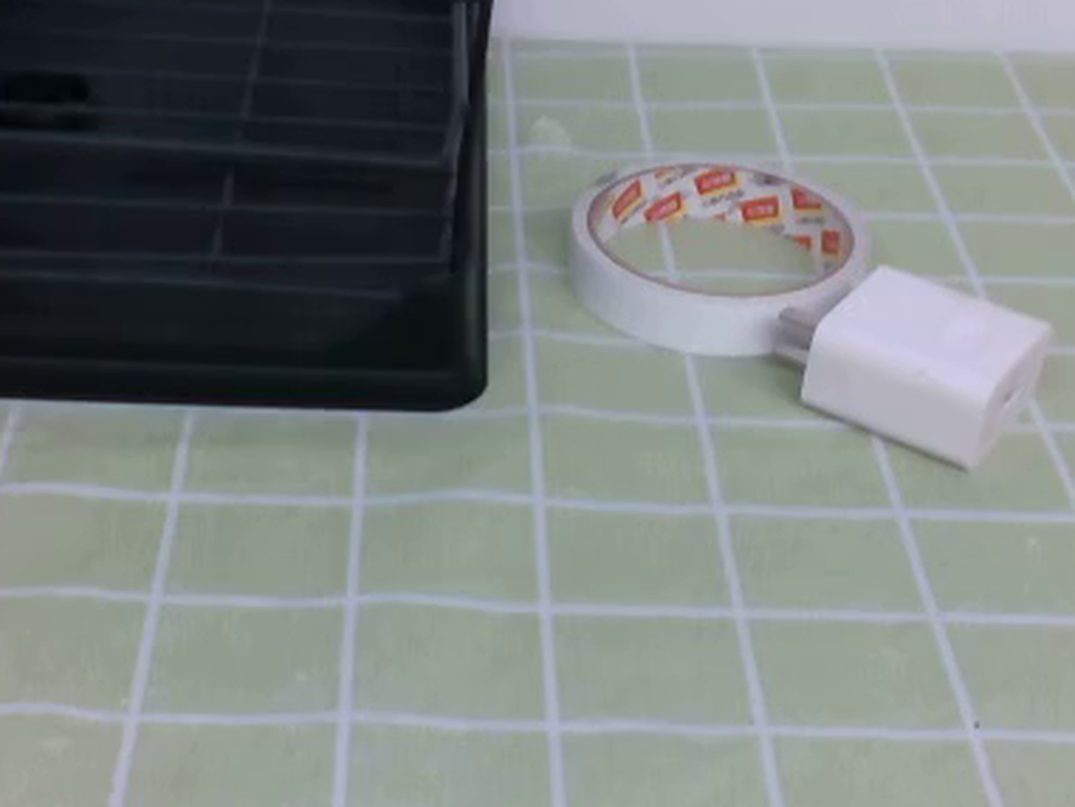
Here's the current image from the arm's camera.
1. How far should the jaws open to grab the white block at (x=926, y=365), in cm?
6.3 cm
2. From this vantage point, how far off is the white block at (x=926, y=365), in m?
0.480 m
